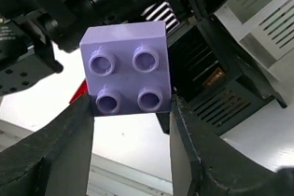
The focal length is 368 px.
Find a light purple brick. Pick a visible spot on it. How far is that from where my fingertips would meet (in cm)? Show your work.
Where the fingertips would meet: pixel (131, 105), depth ~ 14.9 cm
Light purple brick: pixel (125, 67), depth ~ 13.6 cm
Forward = object depth - fingertip depth = 13.6 - 14.9 = -1.3 cm
Right of the fingertips ~ -0.1 cm
Down from the fingertips ~ -1.6 cm
Distance = sqrt(forward**2 + right**2 + down**2) = sqrt((-1.3)**2 + (-0.1)**2 + (-1.6)**2) = 2.1 cm
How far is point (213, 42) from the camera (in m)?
0.388
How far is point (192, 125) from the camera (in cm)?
10.7
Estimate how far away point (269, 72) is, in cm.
46.6
